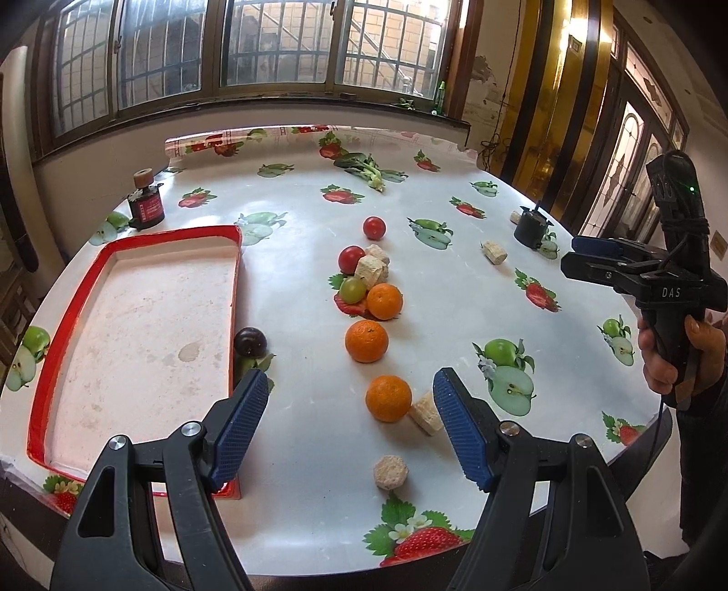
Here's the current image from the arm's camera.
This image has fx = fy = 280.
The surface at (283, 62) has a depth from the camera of 1084 millimeters.
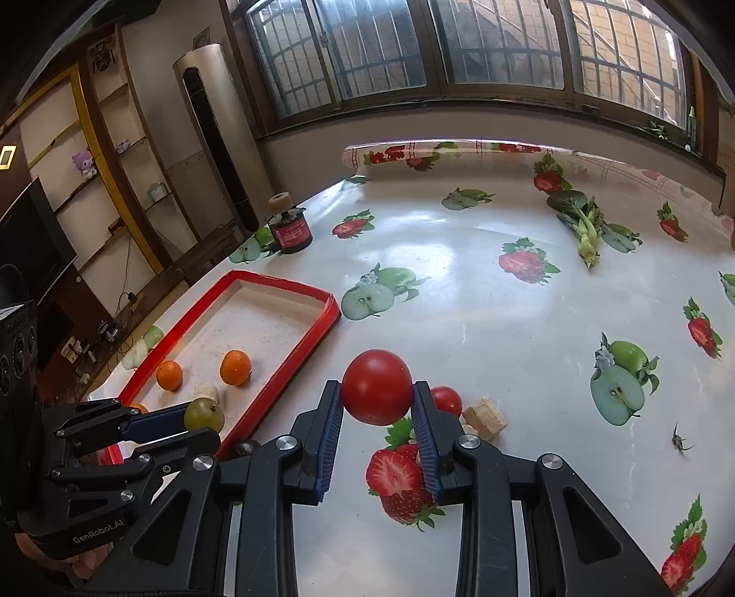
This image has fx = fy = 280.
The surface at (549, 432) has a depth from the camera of 166 millimeters.
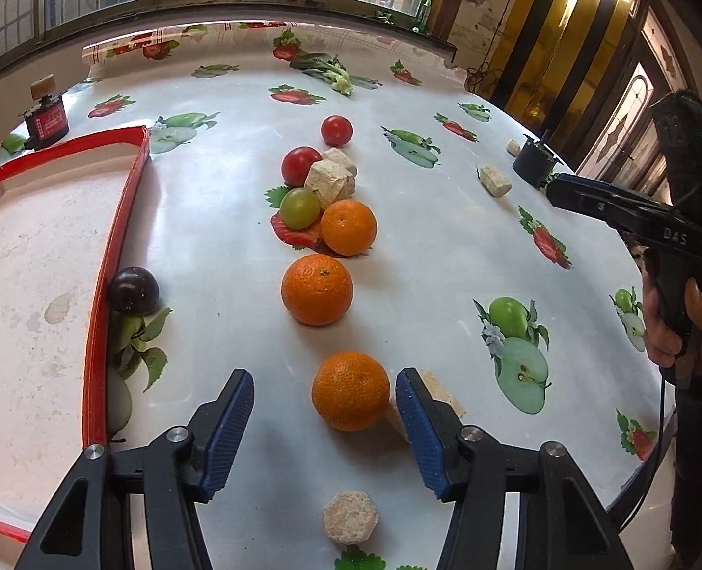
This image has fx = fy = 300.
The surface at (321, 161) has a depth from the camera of 204 millimeters.
